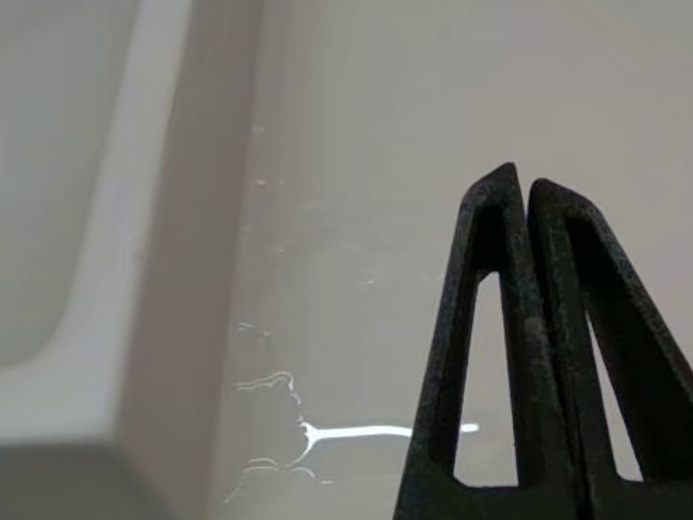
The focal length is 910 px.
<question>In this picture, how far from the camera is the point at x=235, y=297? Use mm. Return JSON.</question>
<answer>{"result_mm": 267}</answer>
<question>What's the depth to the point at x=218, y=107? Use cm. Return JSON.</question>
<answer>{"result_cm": 26.7}</answer>
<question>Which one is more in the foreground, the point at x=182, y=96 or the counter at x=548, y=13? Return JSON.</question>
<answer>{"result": "point at x=182, y=96"}</answer>
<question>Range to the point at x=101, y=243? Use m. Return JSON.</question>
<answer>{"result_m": 0.214}</answer>
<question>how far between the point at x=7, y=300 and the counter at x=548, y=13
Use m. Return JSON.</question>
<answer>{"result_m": 0.200}</answer>
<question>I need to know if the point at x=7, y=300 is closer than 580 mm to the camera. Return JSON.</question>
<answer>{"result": true}</answer>
